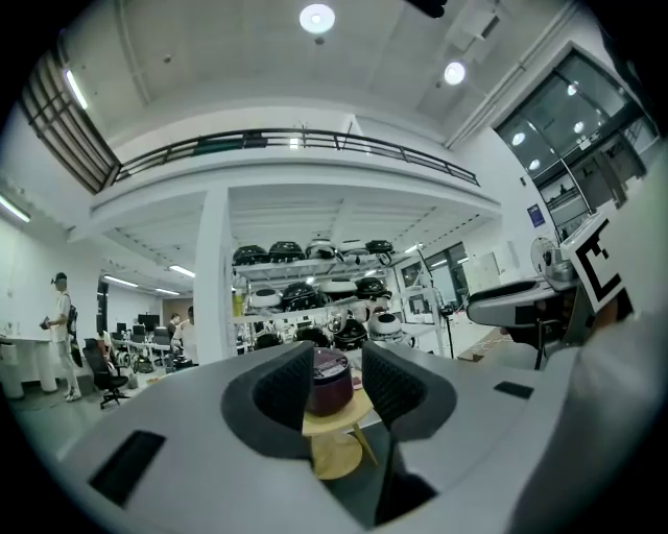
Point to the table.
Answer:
[336,425]

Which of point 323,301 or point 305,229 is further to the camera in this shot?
point 305,229

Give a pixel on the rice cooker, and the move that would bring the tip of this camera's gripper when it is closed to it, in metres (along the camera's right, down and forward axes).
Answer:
(332, 383), offset (-0.021, 0.369, 0.370)

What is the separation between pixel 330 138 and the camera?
2085 millimetres

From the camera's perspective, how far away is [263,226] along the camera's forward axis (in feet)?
8.212

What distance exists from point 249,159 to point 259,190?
0.344m

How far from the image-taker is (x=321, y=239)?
150.3 cm

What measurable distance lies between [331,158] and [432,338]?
4.087 m

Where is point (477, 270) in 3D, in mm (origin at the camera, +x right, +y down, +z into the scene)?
(3568, 164, 3197)

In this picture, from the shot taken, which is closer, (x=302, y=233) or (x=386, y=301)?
(x=386, y=301)

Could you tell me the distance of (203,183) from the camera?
1202 millimetres

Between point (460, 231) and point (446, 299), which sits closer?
point (460, 231)

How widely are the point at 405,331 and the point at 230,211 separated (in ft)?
6.989

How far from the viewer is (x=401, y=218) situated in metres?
3.006

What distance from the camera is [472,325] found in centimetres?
330.2

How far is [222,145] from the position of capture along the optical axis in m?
1.593

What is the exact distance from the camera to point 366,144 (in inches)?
88.38

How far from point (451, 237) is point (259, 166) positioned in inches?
203.01

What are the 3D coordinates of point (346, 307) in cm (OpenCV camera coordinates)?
(8.3, 36.2, 129.5)
